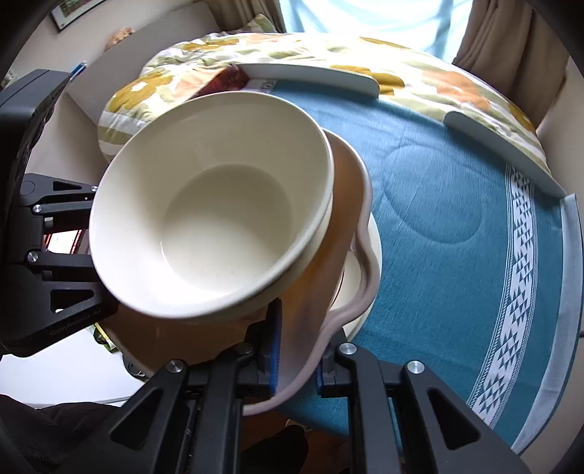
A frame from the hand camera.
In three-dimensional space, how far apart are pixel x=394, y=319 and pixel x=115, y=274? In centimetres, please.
About 18.9 cm apart.

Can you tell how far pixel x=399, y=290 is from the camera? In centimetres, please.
Estimated at 17.1 cm.

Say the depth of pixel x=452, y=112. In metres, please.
I'd say 0.207 m.

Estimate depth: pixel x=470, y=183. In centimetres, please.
Maybe 19.7 cm.

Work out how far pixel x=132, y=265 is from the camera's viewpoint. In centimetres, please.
Close to 8.8 cm.

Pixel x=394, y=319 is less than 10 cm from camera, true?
No

